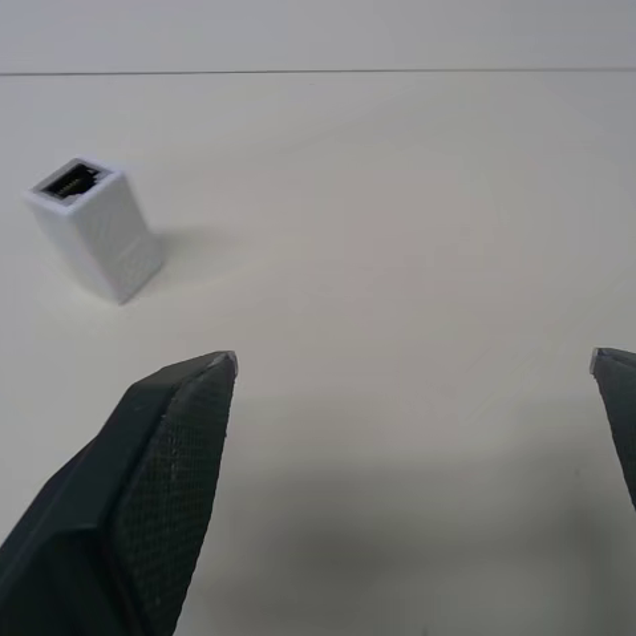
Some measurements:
> Grasp planning: width of the white coupler (centimetres)?
2.7 cm
> The white coupler — how long is it (centimetres)?
4.1 cm
